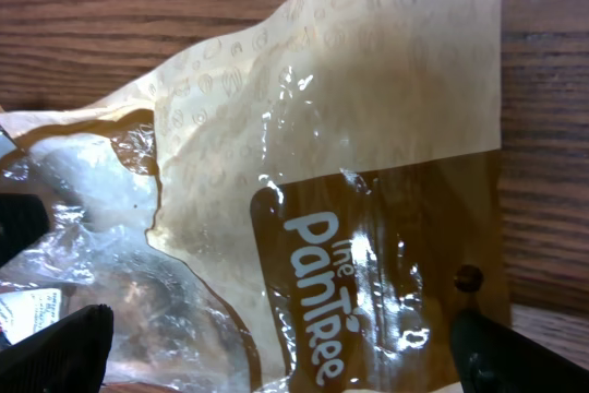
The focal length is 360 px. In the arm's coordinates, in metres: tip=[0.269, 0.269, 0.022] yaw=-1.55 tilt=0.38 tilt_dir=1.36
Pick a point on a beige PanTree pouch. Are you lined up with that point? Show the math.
Beige PanTree pouch: at (322, 178)
Spot straight below the gripper: (291, 310)
Offset right in the image ≈ 0.006 m
Offset up in the image ≈ 0.038 m
Image right, in the arm's axes = (cos(yaw), sin(yaw)) = (cos(-1.55), sin(-1.55)) = (0.021, -1.000)
Image up, in the arm's axes = (-sin(yaw), cos(yaw)) = (1.000, 0.021)
Move = offset right × image right + offset up × image up = 0.006 × (0.021, -1.000) + 0.038 × (1.000, 0.021) = (0.038, -0.005) m
Goal = tip + move = (0.269, 0.269) + (0.038, -0.005) = (0.307, 0.264) m
Length of the move = √(0.038² + (-0.005)²) = 0.038 m
Lined up (within 0.02 m)? 0.038 ≥ 0.02, so no
